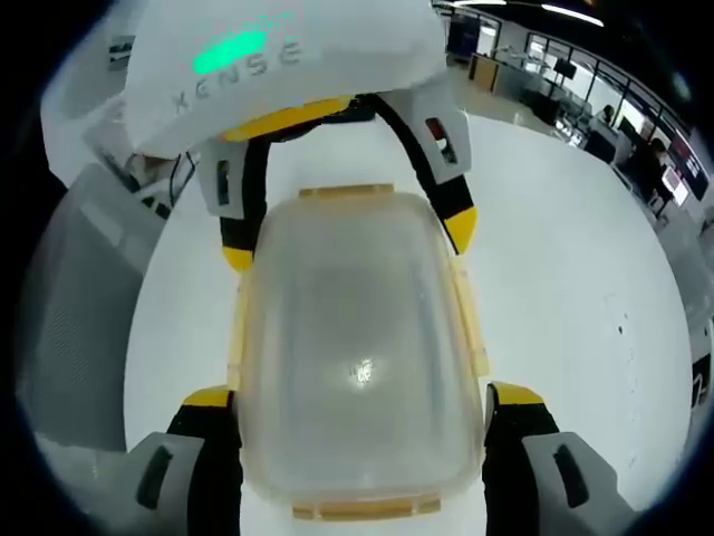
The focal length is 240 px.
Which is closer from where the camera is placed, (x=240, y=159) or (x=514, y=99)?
(x=240, y=159)

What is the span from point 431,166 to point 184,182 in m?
0.394

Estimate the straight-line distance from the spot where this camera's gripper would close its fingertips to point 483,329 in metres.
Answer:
0.103

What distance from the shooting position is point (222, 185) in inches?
3.83

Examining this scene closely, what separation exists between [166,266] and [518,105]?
492.8 cm

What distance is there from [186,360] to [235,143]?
189 mm

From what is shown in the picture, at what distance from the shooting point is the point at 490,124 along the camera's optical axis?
38.8cm

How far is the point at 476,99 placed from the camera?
247.5 centimetres

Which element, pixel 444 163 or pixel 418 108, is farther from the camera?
pixel 444 163

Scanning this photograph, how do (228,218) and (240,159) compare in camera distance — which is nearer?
(240,159)

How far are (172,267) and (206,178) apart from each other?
193 mm

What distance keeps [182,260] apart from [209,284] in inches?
2.47

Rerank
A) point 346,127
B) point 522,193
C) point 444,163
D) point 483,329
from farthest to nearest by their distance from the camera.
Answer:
point 346,127
point 522,193
point 483,329
point 444,163

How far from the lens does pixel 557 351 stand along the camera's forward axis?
15.8 cm

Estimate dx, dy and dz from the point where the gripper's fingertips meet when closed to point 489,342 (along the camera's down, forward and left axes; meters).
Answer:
(0.000, 0.041, -0.094)

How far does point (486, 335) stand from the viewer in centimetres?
17.2

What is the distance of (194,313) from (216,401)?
0.486 feet

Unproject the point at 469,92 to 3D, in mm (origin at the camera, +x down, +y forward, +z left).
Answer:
(-2972, 2662, -1749)

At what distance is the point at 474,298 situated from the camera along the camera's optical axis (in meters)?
0.189

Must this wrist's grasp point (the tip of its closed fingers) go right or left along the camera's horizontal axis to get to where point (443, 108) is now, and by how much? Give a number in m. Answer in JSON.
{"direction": "right", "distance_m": 0.024}

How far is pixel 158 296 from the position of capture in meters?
0.193

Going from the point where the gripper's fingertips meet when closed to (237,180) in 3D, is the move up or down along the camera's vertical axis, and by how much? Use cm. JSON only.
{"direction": "up", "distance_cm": 10.1}

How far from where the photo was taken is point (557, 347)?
0.160 meters

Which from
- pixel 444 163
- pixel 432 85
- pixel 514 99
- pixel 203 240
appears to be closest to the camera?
pixel 432 85

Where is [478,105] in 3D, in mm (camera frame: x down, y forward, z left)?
(-2353, 2339, -1618)

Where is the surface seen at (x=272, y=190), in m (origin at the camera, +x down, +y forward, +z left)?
(-0.104, 0.262, 0.108)

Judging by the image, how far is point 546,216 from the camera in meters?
0.243
